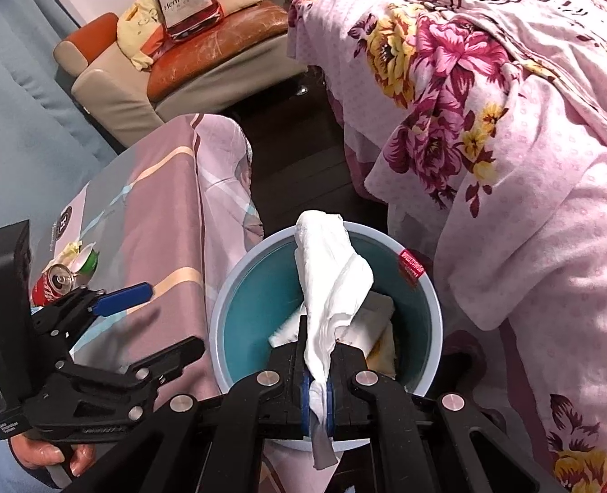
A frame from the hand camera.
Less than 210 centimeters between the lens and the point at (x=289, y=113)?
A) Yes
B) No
A
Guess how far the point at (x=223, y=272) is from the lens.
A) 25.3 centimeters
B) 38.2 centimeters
B
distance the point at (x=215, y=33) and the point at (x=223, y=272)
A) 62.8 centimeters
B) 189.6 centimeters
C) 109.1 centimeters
C
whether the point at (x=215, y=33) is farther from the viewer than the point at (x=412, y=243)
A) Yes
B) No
A
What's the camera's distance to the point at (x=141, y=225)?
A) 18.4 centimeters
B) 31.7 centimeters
B
